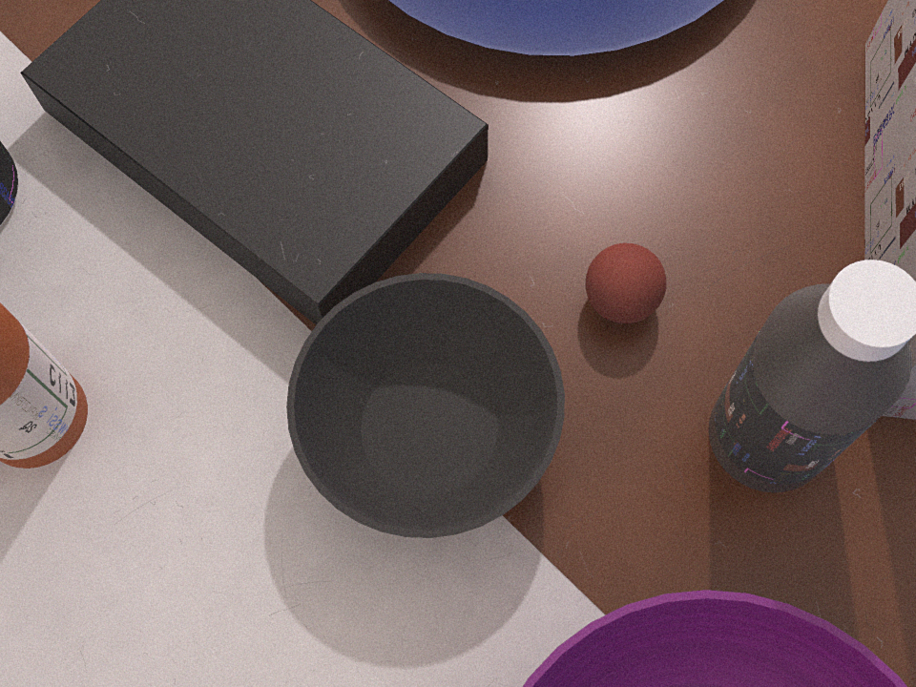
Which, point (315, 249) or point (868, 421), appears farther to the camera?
point (315, 249)

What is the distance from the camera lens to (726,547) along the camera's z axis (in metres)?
0.49

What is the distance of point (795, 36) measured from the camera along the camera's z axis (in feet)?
1.89

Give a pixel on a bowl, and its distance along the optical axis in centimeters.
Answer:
(426,405), 50.7 centimeters

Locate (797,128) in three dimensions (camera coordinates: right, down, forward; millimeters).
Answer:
(162, -103, 558)

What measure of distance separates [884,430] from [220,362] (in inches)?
11.51

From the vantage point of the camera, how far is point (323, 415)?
490mm

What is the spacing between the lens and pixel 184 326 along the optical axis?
527mm

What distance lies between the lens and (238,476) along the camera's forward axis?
50.2 cm

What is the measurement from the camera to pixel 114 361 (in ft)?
1.71

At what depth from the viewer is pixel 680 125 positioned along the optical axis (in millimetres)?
560

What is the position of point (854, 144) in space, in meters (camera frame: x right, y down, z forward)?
(0.189, -0.095, 0.555)

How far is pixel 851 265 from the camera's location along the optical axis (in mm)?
374

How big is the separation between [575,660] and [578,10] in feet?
1.03

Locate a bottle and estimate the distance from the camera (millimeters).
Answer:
(816,377), 391 millimeters

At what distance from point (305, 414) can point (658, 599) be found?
0.523 feet

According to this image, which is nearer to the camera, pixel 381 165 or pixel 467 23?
pixel 381 165

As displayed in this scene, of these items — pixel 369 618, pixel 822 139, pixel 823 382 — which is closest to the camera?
pixel 823 382
